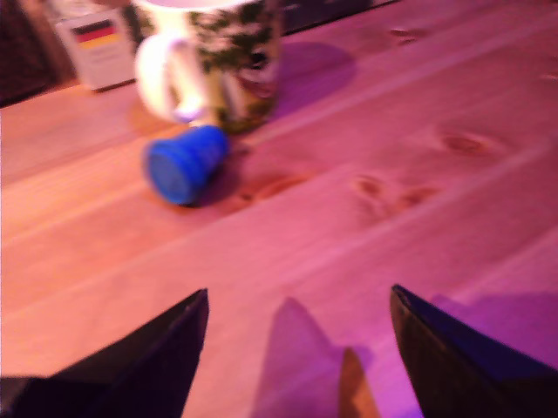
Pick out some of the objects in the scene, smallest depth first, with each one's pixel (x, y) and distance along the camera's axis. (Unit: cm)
1. blue plastic cap: [179, 178]; 19.8 cm
2. white floral mug: [199, 62]; 21.5 cm
3. small white box: [100, 46]; 27.6 cm

